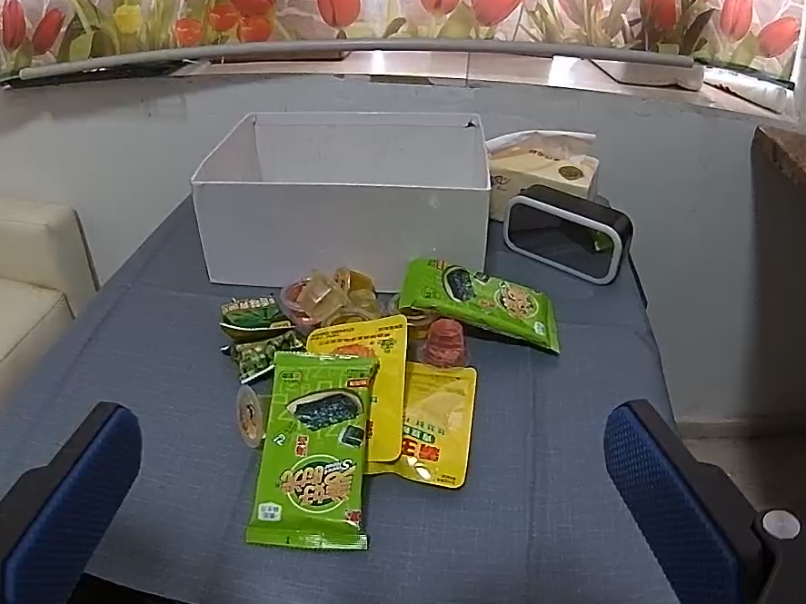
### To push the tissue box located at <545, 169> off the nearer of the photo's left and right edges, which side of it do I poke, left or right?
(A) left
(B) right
(A)

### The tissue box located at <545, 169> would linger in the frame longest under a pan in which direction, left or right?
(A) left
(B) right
(B)

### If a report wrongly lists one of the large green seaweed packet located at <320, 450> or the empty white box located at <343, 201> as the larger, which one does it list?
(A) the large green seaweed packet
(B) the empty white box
(A)

